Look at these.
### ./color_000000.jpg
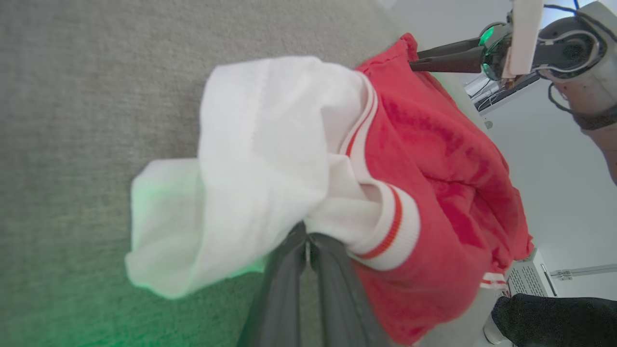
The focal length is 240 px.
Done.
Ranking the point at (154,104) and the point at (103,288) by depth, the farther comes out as the point at (154,104).
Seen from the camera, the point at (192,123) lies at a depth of 90 millimetres.
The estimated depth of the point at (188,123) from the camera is 89 millimetres.
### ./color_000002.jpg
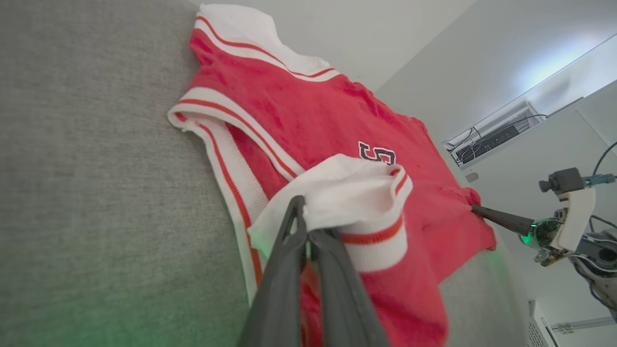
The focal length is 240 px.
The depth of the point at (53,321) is 71 millimetres.
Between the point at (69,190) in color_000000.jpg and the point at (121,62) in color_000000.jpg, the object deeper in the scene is the point at (121,62) in color_000000.jpg.
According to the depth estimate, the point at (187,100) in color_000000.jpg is 93 millimetres from the camera.
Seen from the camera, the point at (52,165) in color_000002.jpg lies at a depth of 95 millimetres.
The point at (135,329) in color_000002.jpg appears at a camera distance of 82 millimetres.
